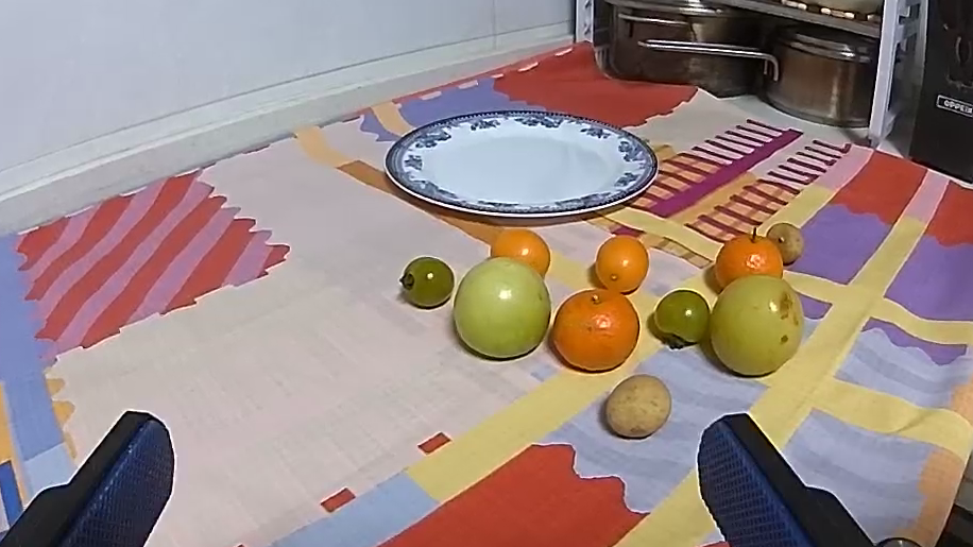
### What is the distance between the camera and the small round fruit located at (498, 302)? In mm, please. Return JSON.
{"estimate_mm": 310}

### Compute the depth of the plate located at (516, 163) in camera coordinates. In mm, please. Return JSON.
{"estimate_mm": 543}

### width check, the small round fruit located at (498, 302) vs 70 mm: is it wider
Return JSON.
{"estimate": false}

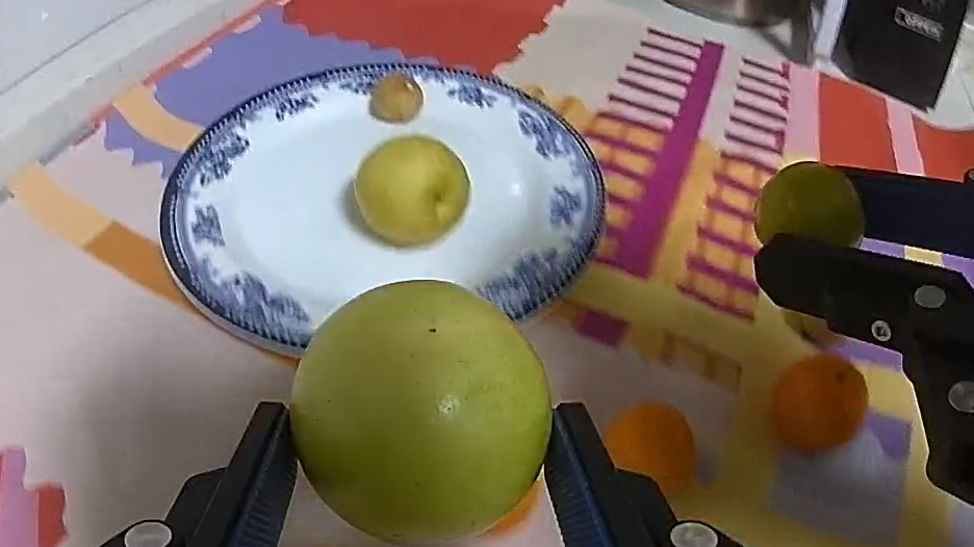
### What is the distance between the camera and the black knife block located at (886, 25)? In mm, please. Return JSON.
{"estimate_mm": 381}

### Compute the depth of the blue-patterned plate located at (267, 245) in camera coordinates. In mm, please. Return JSON.
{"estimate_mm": 295}

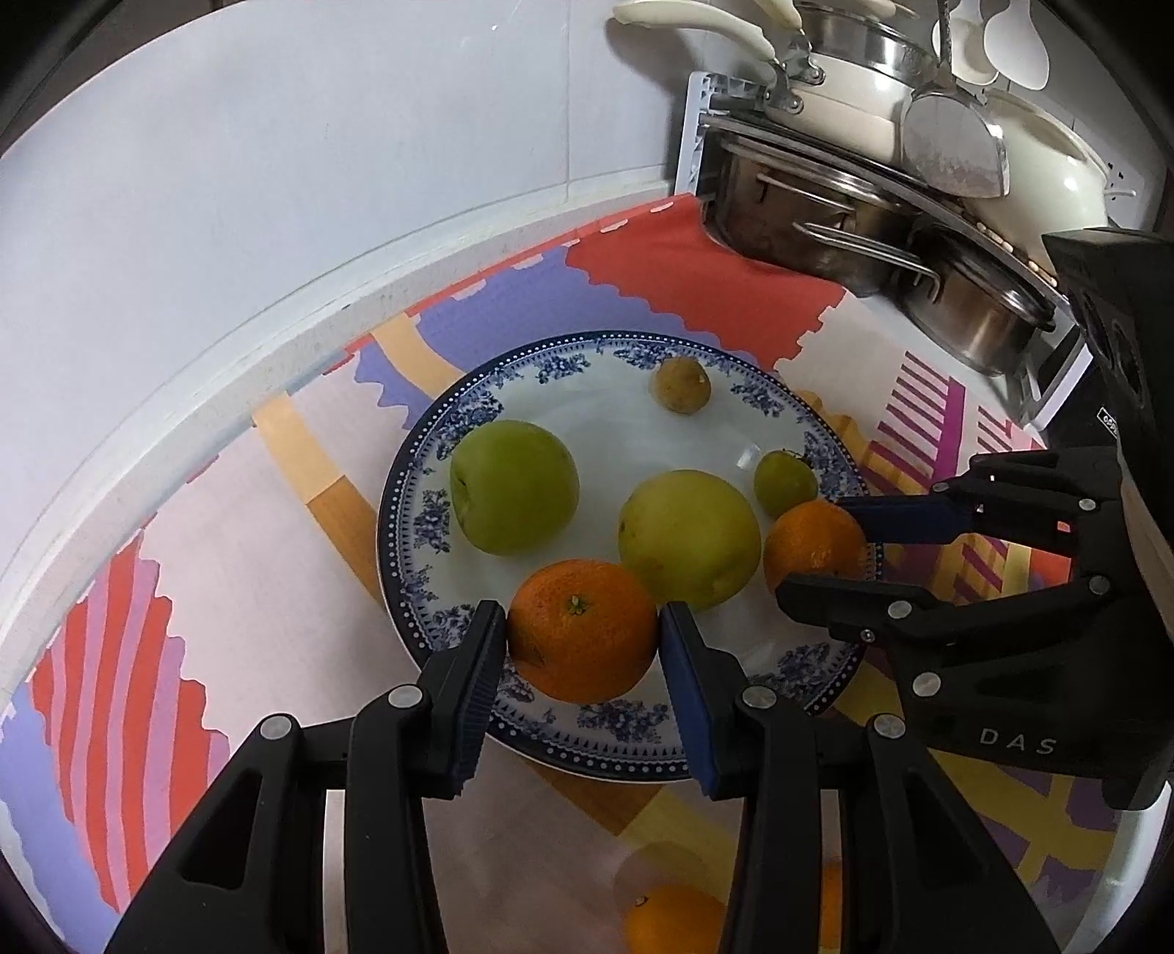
### What is the distance between the camera and the blue-and-white plate located at (580, 385)? In mm, please. Return JSON.
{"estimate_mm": 228}

### Compute the depth of the small brown fruit located at (679, 382) in camera coordinates. In mm, please. Return JSON.
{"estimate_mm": 209}

